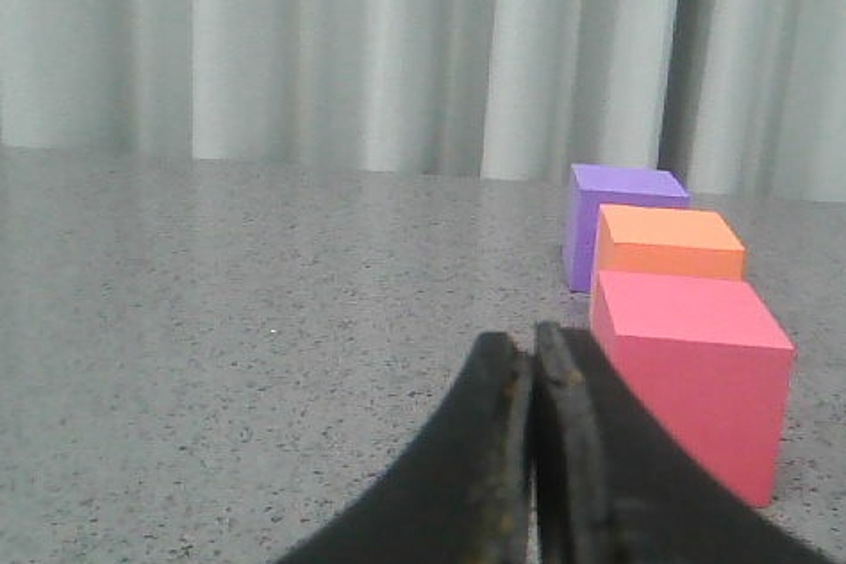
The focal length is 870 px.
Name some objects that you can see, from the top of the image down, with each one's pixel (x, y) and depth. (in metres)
- purple block: [591, 186], 0.482 m
- orange block: [650, 240], 0.388 m
- pink block: [709, 359], 0.290 m

